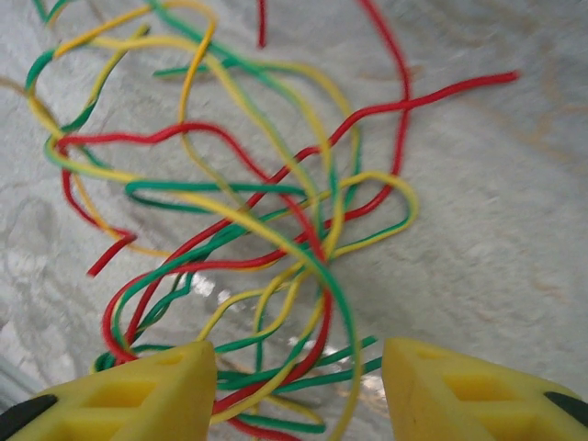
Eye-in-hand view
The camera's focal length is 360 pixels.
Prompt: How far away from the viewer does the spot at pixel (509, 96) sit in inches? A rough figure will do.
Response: About 5 inches.

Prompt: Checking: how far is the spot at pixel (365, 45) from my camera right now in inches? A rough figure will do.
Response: About 5 inches.

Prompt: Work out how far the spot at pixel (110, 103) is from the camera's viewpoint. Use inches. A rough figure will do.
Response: About 6 inches.

